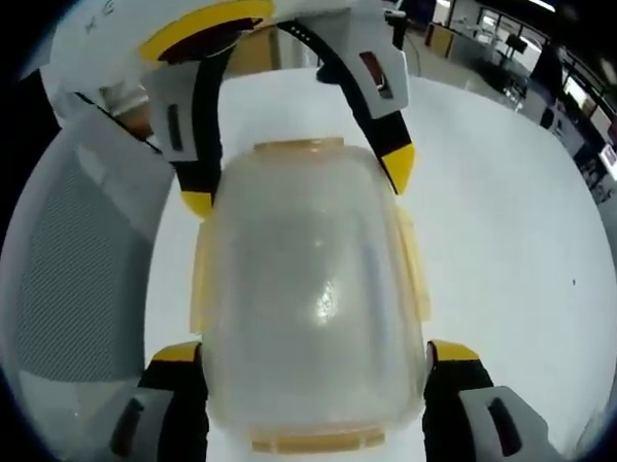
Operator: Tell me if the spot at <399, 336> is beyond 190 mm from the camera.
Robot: no
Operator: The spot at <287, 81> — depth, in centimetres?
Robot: around 33.0 cm
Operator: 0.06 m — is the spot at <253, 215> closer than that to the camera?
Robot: no
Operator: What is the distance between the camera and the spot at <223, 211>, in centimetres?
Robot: around 13.0 cm
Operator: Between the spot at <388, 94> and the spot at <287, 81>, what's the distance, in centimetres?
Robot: around 33.7 cm
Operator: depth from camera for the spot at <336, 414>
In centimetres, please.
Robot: around 8.0 cm
